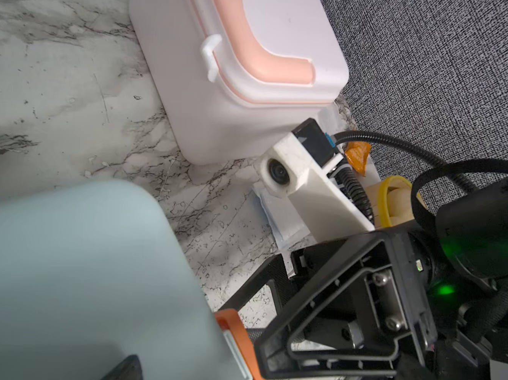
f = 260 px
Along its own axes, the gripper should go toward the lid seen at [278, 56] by 0.5 inches right and 4.2 inches up.
